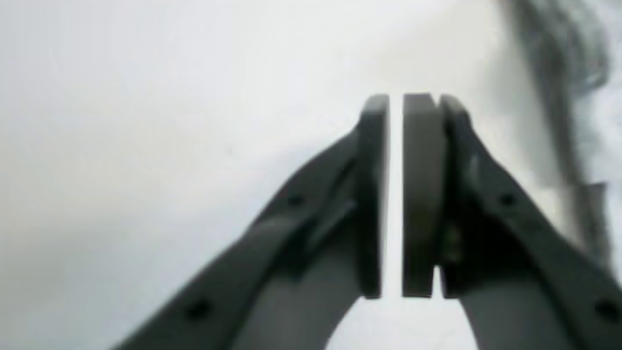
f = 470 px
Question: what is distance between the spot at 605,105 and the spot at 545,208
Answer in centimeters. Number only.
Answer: 3.9

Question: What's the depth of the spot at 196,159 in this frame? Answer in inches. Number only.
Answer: 7.8

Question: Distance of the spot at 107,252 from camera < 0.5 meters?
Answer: Yes.

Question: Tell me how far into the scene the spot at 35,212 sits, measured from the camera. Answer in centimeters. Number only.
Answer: 24.5

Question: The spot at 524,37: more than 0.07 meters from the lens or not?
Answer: Yes.

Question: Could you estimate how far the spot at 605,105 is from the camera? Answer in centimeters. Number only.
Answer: 11.1

